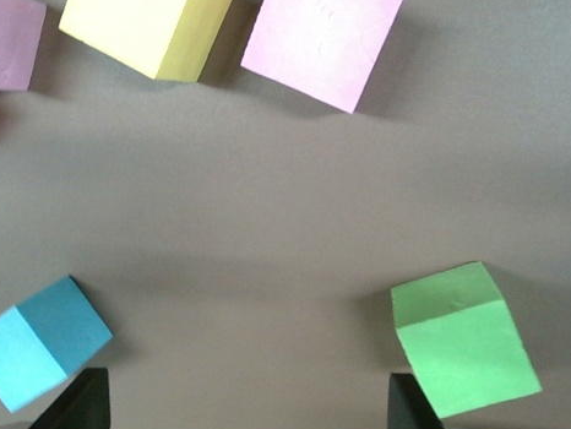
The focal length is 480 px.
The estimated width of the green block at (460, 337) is 5.8 centimeters.
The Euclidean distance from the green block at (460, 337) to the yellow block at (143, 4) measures 24.1 centimeters.
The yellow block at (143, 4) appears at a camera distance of 24.0 centimeters.
